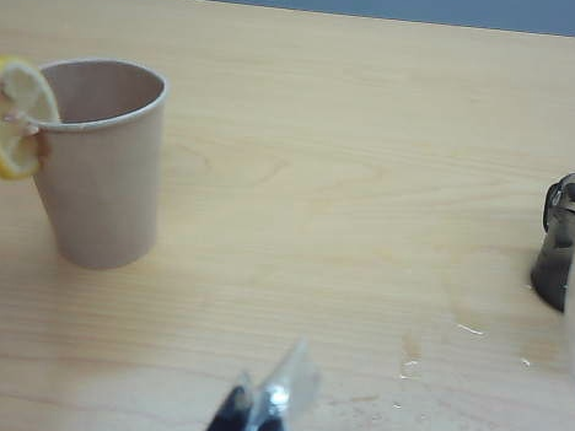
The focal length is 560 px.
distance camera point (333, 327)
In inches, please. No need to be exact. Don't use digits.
eleven inches
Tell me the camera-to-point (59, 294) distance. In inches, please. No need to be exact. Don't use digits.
twelve inches
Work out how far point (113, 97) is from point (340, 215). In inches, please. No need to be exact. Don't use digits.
six inches
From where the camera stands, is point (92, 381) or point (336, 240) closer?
point (92, 381)
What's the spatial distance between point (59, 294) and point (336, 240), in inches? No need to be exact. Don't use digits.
six inches
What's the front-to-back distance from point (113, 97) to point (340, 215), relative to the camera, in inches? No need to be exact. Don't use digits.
two inches
